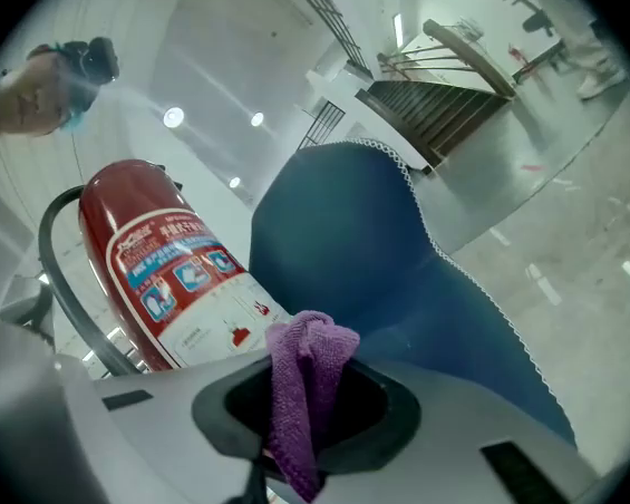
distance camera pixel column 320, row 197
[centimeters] ~30.7 cm
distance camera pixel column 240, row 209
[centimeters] ~82.8 cm
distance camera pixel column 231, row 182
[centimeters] ~551.5 cm
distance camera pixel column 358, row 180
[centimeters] ~26.4 cm
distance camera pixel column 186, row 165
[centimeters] ~77.7 cm
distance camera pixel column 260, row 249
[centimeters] ~39.3 cm
